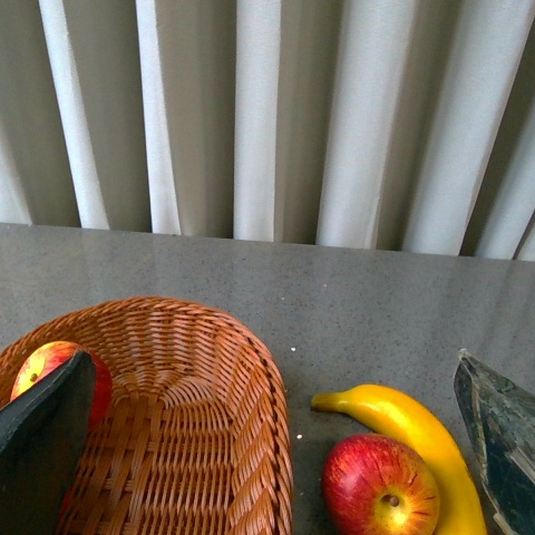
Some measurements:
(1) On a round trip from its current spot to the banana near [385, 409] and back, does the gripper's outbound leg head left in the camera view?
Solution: no
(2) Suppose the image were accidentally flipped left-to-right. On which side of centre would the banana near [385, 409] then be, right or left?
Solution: left
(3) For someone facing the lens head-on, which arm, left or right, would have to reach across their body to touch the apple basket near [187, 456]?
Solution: left
